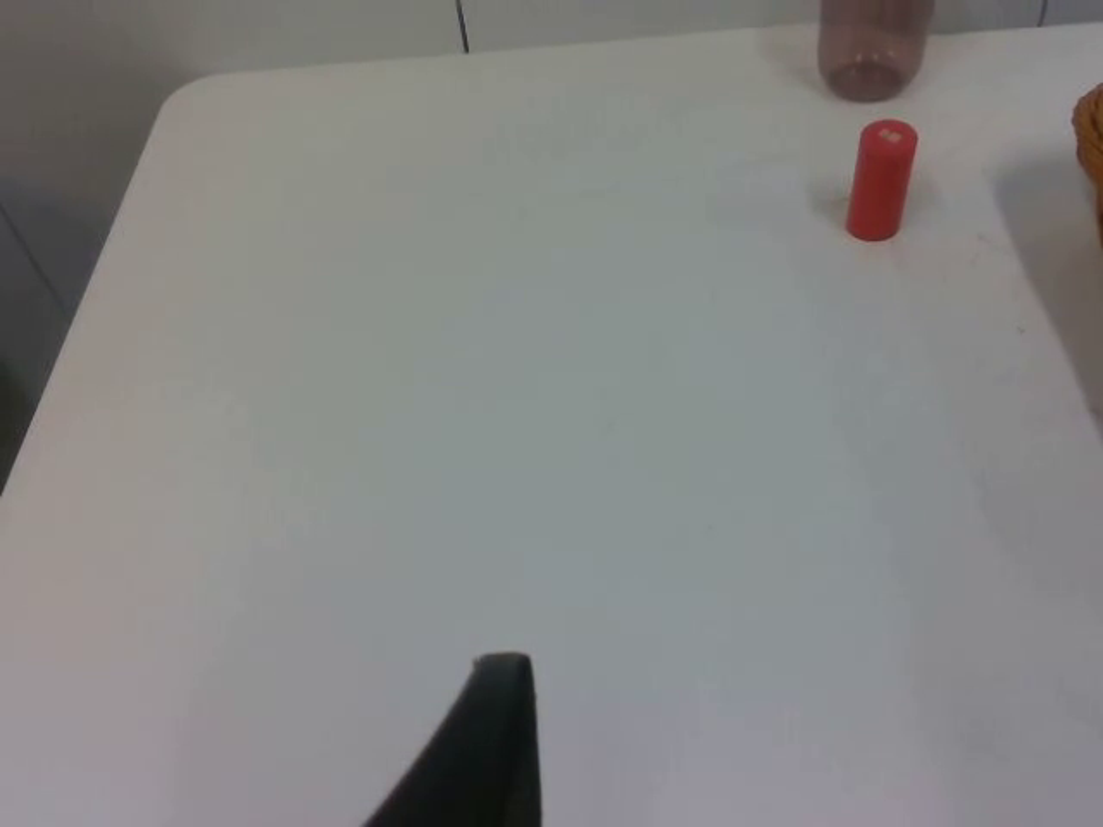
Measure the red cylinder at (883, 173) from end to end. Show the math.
Physical size ≈ 6.6 cm
Endpoints: (872, 239), (892, 121)
Apparent size = √((892 − 872)² + (239 − 121)²) = 120 px
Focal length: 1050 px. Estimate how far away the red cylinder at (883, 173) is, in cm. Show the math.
Depth = focal length × physical size / apparent size = 1050 × 6.6 / 120 = 57.8 cm
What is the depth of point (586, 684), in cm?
43.1
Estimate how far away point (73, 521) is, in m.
0.508
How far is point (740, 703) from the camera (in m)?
0.420
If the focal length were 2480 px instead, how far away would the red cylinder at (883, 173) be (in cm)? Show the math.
Depth = focal length × physical size / apparent size = 2480 × 6.6 / 120 = 136.4 cm
